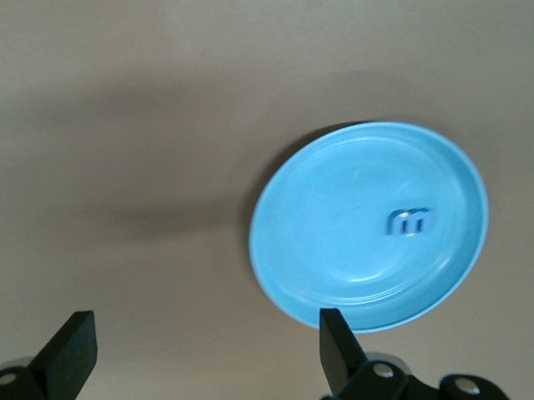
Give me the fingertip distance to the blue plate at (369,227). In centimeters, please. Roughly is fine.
Distance is 22 cm.
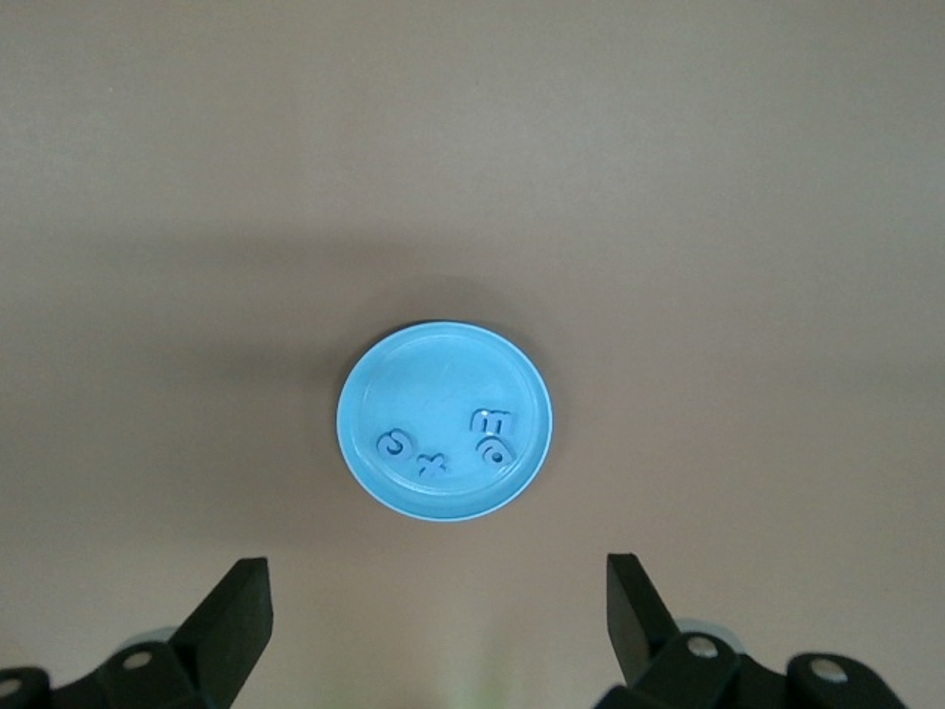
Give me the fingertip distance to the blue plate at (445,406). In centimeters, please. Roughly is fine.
Distance is 38 cm.
